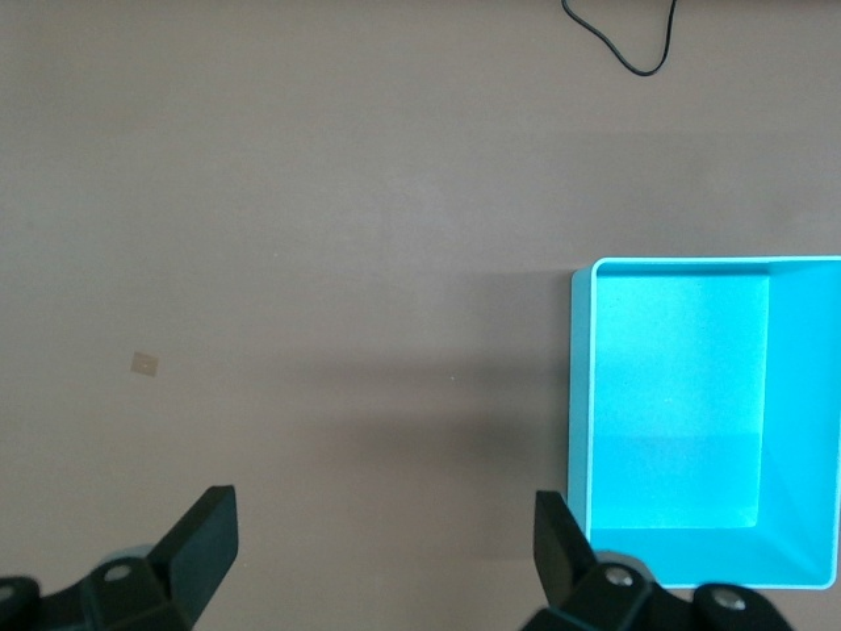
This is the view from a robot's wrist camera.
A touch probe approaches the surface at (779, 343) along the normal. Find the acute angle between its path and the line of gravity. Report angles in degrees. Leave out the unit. 88
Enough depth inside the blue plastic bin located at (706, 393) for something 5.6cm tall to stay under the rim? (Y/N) Y
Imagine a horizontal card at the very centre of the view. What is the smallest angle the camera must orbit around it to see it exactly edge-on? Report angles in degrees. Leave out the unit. 86
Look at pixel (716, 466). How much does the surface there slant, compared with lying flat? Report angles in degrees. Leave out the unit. 1
